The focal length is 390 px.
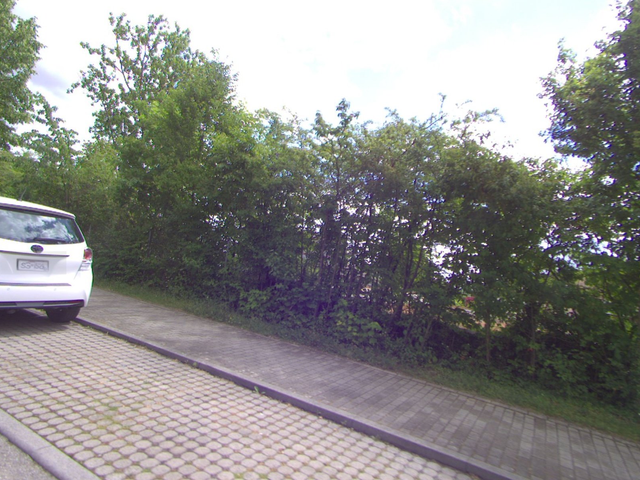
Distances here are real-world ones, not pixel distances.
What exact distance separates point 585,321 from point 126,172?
1029 cm

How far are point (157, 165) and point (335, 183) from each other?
6042 millimetres

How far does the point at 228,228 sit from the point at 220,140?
6.62 feet

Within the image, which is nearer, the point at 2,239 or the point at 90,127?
the point at 2,239

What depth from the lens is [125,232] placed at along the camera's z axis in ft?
35.7

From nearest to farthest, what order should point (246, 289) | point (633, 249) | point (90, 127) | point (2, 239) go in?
point (2, 239) < point (633, 249) < point (246, 289) < point (90, 127)

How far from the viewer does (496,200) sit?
5325 millimetres

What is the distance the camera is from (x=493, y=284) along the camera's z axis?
19.0ft

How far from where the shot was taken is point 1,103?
963 centimetres

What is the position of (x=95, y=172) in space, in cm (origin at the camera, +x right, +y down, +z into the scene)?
(-675, -195, 1197)

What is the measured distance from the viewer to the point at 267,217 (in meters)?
9.57

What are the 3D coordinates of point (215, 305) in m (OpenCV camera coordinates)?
(-2.07, 1.26, 7.83)

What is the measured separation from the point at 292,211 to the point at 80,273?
12.9ft

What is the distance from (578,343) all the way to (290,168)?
18.4 feet

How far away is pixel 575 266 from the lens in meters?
6.08

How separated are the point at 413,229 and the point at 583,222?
2677mm

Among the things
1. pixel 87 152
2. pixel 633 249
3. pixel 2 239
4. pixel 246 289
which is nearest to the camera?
pixel 2 239

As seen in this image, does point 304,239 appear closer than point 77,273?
No

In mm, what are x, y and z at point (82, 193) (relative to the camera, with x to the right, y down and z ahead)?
(-7321, -1391, 12277)

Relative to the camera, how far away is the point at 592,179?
5948mm

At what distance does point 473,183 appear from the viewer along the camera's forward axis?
19.4 ft

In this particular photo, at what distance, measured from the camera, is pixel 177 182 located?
9161mm

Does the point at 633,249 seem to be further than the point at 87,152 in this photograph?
No
